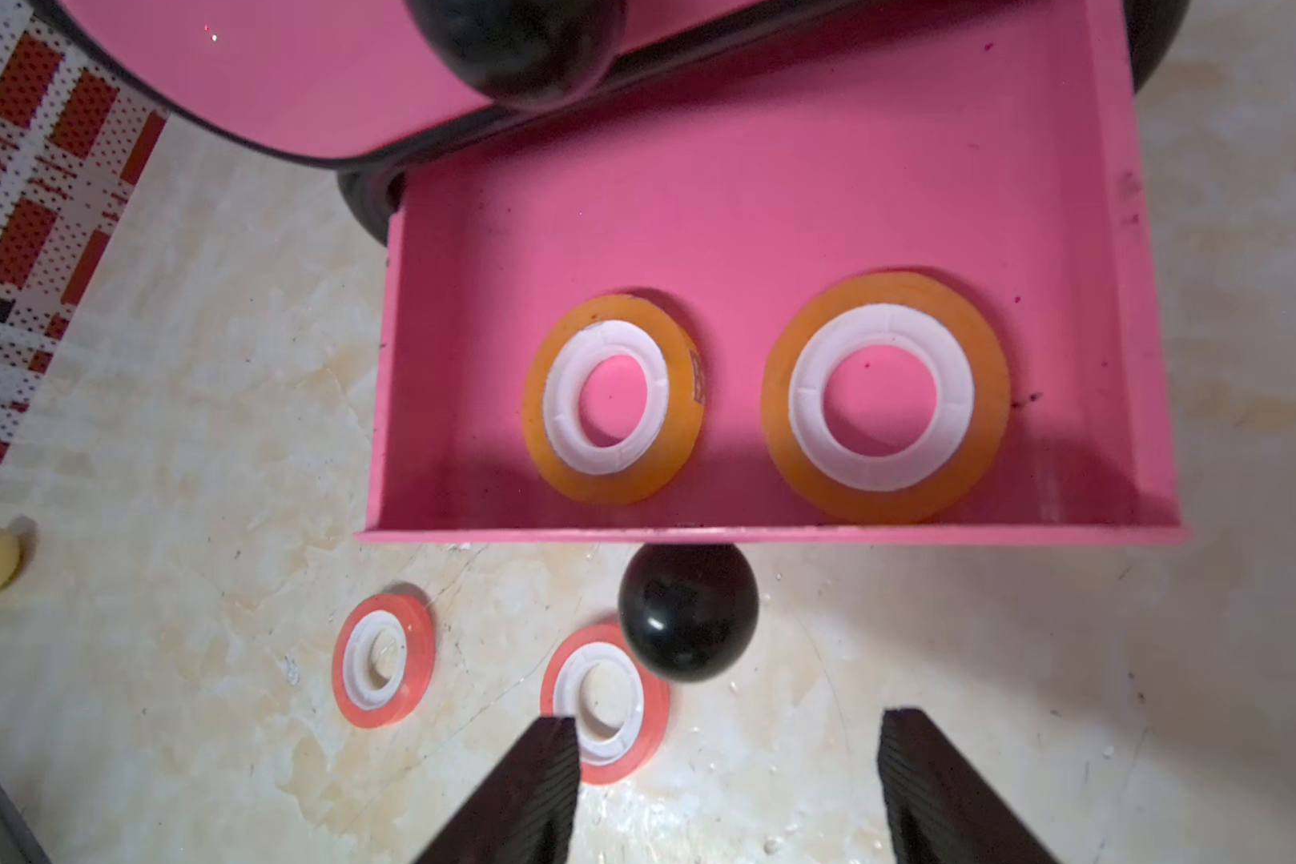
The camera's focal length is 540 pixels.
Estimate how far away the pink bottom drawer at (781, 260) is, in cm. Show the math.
True size ≈ 17.2 cm
Opposite edges: (390, 260), (1150, 260)
Apparent size = 1150 - 390 = 760 px
Depth = focal length · true size / apparent size = 540 · 17.2 / 760 = 12.2 cm
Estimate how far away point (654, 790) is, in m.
0.196
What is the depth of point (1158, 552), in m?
0.161
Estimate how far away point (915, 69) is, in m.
0.129
